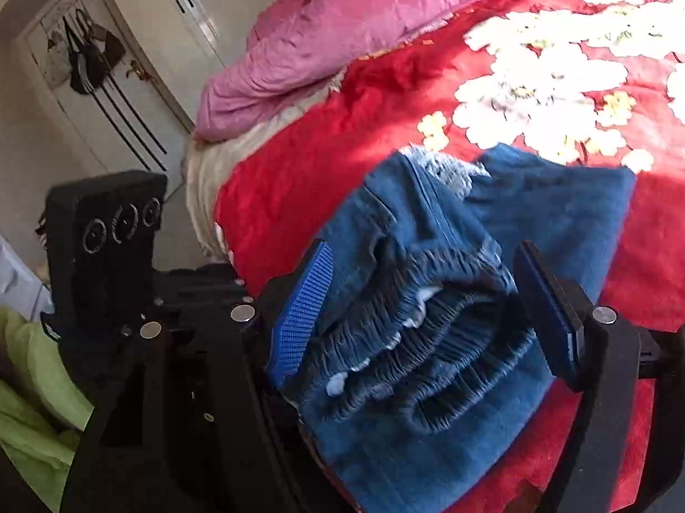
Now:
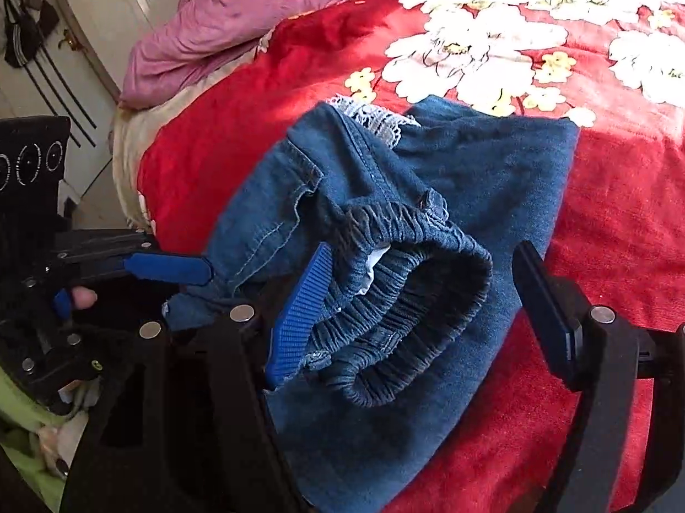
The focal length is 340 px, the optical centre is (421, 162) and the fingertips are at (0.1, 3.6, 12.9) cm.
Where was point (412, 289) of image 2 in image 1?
[471, 326]
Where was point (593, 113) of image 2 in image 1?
[652, 155]
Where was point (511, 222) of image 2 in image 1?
[569, 265]
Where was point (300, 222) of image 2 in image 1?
[376, 265]
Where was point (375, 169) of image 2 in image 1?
[441, 216]
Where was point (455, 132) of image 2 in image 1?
[521, 181]
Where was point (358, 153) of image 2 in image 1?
[427, 201]
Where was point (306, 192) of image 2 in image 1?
[381, 236]
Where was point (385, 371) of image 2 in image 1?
[442, 400]
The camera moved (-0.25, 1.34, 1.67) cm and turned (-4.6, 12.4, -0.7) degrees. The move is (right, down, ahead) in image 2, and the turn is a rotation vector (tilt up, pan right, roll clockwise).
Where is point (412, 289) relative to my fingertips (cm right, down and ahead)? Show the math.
In image 1: (471, 326)
Lens distortion: too large to triangulate
Estimated depth ≈ 13.2 cm
Right of the camera ≈ -0.4 cm
Down from the camera ≈ 5.2 cm
Offset = (right, down, depth) − fingertips = (-0.4, 5.2, 13.2) − (0.1, 3.6, 12.9) = (-0.5, 1.6, 0.3) cm
If I closed now, would that point be between the fingertips? maybe
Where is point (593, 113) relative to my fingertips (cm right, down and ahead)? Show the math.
In image 1: (652, 155)
Lens distortion: too large to triangulate
Estimated depth ≈ 20.8 cm
Right of the camera ≈ 11.7 cm
Down from the camera ≈ -3.4 cm
Offset = (right, down, depth) − fingertips = (11.7, -3.4, 20.8) − (0.1, 3.6, 12.9) = (11.6, -7.0, 7.9) cm
If I closed now, would that point be between the fingertips? no
